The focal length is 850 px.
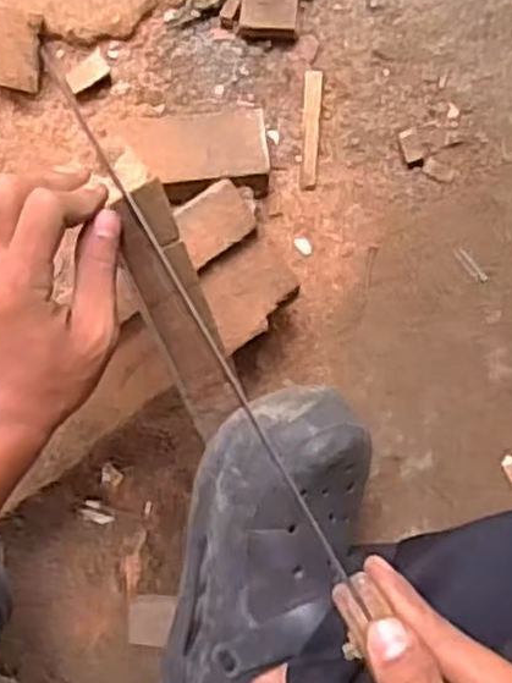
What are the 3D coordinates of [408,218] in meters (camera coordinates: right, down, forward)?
(0.116, -0.095, 0.662)

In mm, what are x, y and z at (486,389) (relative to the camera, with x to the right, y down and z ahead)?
(181, 37, 689)

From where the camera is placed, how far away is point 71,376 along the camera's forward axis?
39.0 centimetres

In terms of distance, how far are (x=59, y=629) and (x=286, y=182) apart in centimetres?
40.2

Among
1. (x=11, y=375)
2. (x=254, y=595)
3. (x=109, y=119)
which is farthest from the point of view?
(x=109, y=119)

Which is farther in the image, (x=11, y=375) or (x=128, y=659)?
(x=128, y=659)

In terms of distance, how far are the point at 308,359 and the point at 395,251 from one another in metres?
0.108

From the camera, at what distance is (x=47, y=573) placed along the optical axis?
0.667 m

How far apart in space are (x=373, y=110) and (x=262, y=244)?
16.3cm

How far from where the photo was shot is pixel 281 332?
0.659m

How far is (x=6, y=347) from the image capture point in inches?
14.83

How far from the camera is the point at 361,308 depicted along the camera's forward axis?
2.194 ft

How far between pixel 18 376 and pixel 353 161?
14.51 inches

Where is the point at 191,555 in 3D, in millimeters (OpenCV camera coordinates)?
(-44, 145, 575)

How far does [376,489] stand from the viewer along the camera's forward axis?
2.217 feet

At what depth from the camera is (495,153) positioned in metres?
0.661

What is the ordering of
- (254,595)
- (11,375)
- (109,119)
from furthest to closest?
1. (109,119)
2. (254,595)
3. (11,375)

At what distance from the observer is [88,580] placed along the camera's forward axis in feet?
2.193

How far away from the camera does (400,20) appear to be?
0.650m

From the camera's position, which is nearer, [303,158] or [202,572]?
[202,572]

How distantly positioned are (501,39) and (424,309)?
211 mm

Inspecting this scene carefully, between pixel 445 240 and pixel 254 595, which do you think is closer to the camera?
pixel 254 595

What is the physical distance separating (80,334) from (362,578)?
165 millimetres
